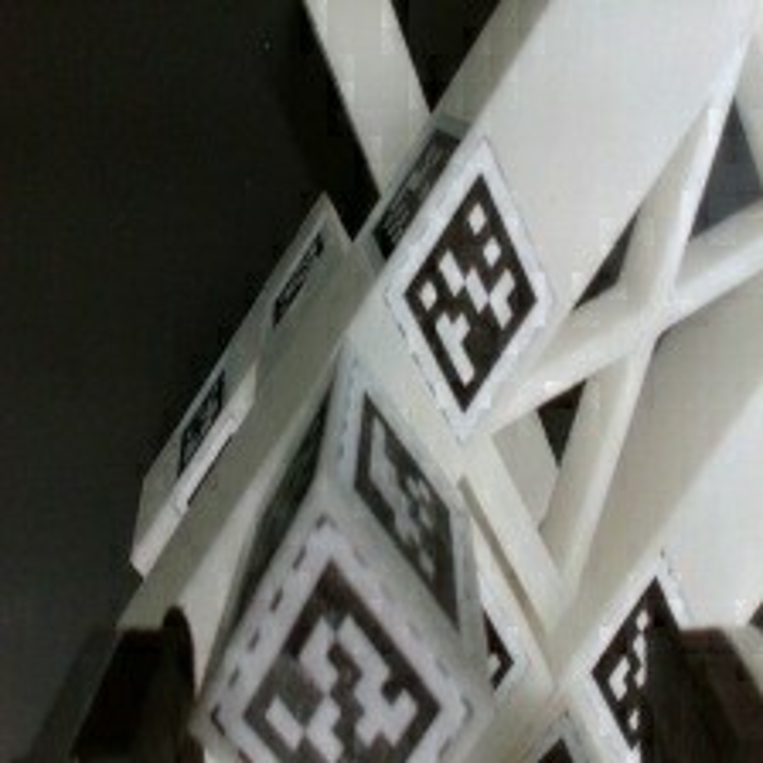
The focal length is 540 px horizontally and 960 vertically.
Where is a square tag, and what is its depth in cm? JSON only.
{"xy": [471, 294], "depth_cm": 10.6}
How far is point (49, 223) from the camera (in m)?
0.18
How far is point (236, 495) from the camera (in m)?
0.11
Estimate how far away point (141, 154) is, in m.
0.18
